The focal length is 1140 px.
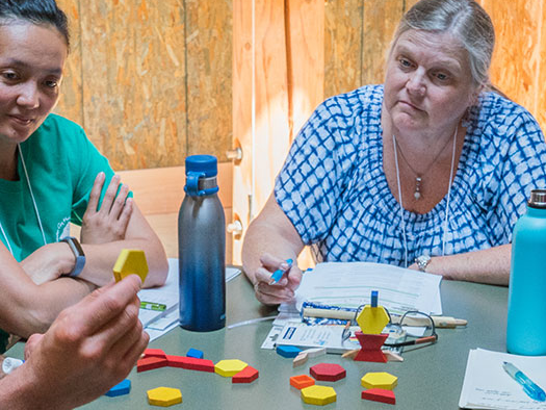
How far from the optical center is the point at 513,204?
103 inches

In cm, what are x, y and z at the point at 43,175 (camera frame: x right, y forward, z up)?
(-49, 238, 6)

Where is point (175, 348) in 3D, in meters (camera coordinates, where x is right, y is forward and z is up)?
(-0.16, 1.88, -0.24)

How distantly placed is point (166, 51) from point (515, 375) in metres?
3.61

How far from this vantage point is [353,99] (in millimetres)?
2793

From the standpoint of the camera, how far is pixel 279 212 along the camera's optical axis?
2.67 metres

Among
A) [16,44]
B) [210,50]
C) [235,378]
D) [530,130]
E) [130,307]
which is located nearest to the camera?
[130,307]

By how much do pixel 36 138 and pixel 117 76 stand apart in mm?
2772

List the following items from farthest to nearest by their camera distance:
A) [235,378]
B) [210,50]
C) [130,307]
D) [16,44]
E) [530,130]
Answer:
[210,50] → [530,130] → [16,44] → [235,378] → [130,307]

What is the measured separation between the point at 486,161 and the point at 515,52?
253cm

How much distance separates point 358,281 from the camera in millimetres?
2190

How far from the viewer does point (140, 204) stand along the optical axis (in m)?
5.23

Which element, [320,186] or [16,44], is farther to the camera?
[320,186]

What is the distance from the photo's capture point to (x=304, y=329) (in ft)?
6.44

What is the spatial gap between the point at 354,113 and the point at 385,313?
97 cm

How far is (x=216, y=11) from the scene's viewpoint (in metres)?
5.14

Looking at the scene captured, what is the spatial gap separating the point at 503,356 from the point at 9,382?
32.4 inches

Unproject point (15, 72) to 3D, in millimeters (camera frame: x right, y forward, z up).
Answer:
(-511, 2213, 264)

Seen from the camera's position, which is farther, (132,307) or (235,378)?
(235,378)

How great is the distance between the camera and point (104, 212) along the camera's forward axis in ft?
7.63

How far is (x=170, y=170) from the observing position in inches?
208

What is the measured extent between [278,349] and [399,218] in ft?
2.84

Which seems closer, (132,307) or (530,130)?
(132,307)
